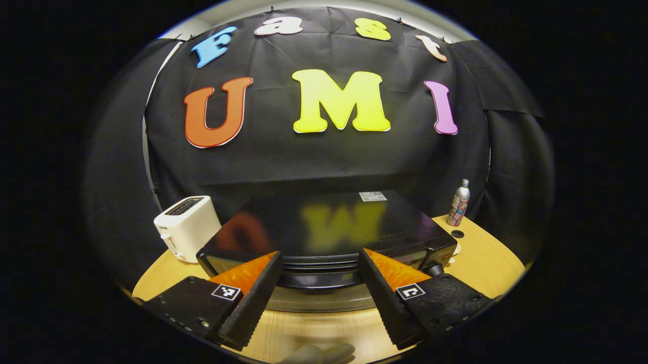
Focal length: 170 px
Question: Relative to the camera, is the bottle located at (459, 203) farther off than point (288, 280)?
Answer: Yes.

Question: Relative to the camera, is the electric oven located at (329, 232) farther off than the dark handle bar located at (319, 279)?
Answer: Yes.

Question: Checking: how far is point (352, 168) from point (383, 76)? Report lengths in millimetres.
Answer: 436

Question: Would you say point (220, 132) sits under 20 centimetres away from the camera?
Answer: No.

